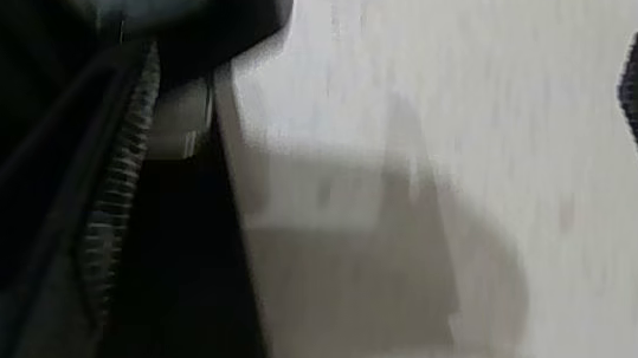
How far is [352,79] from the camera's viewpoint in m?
0.266

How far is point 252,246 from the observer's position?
0.776 ft

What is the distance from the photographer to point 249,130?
0.839 feet

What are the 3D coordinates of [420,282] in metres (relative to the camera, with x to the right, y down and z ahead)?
(0.030, 0.031, 0.232)

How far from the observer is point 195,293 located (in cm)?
22.5

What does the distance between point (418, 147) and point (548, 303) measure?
0.064m

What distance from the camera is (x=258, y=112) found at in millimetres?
259

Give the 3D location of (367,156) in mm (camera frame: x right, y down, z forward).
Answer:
(16, -8, 251)

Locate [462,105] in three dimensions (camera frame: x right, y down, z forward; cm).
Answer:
(4.9, -2.5, 26.2)

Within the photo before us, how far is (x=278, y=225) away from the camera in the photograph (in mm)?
239

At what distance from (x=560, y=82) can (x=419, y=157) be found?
0.199ft

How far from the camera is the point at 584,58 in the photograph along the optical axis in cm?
27.1

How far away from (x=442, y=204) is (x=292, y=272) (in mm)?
52

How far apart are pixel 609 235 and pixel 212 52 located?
0.445 ft

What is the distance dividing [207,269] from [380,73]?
92mm

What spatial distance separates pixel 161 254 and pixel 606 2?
0.188 meters

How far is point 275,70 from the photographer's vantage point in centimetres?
26.8

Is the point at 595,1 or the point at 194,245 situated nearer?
the point at 194,245

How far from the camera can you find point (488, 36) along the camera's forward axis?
0.276 m
